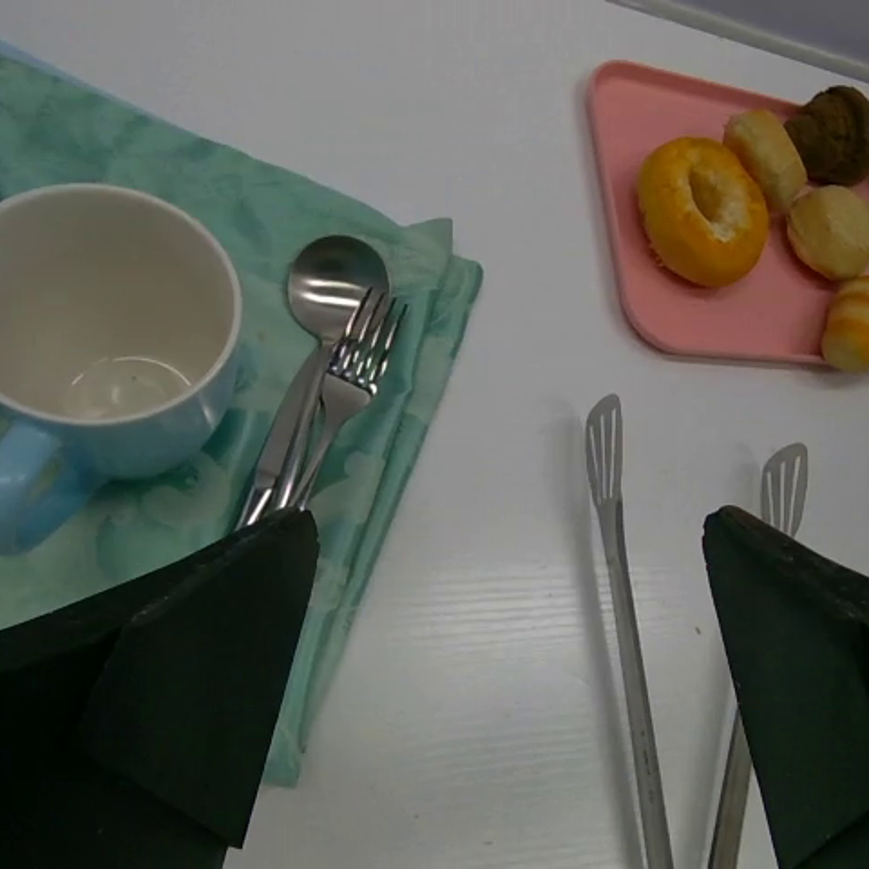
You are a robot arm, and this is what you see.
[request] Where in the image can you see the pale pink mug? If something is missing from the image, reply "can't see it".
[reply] can't see it
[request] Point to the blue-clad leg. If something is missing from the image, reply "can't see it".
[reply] can't see it
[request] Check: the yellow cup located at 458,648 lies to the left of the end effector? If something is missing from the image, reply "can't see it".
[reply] can't see it
